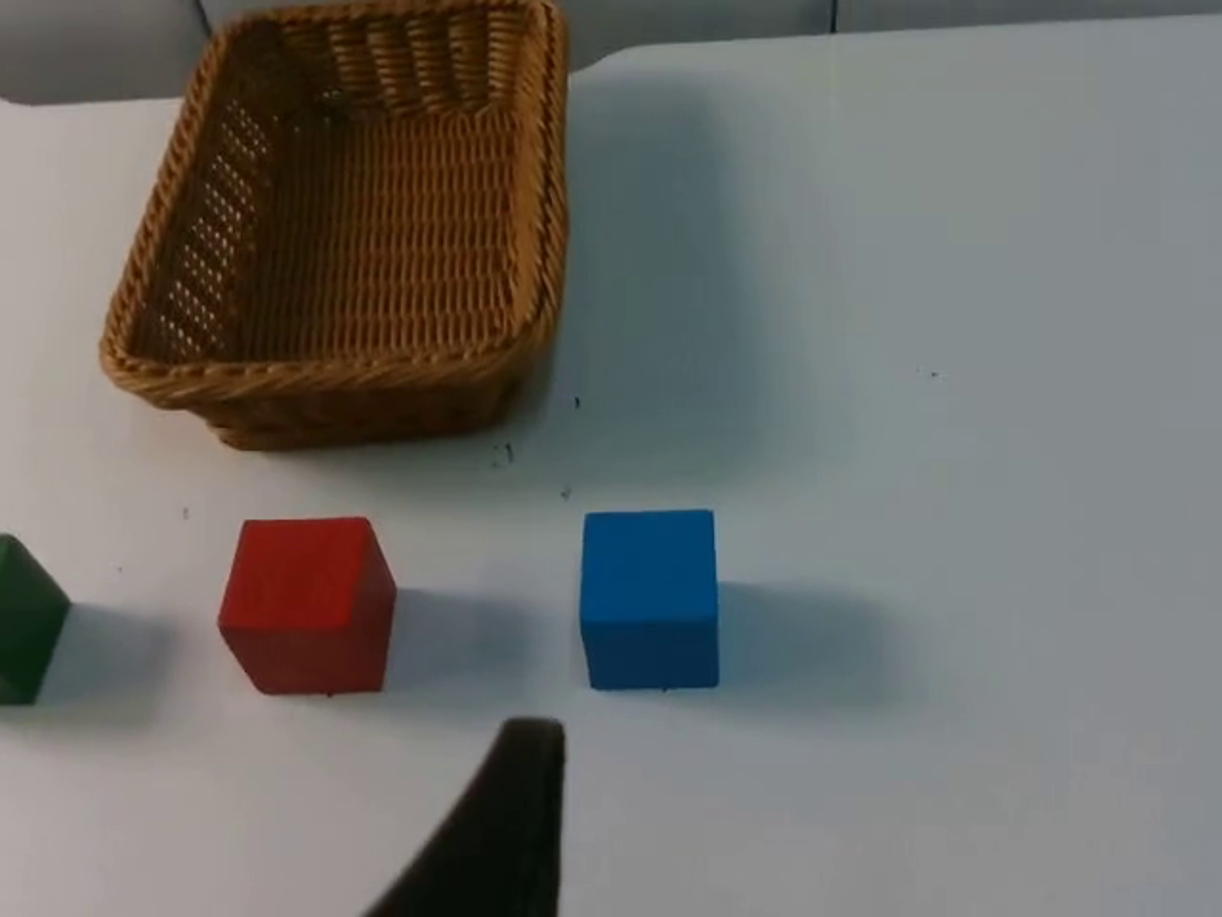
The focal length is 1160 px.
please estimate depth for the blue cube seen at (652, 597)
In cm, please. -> It's roughly 42 cm from the lens.
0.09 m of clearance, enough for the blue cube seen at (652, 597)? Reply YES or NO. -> YES
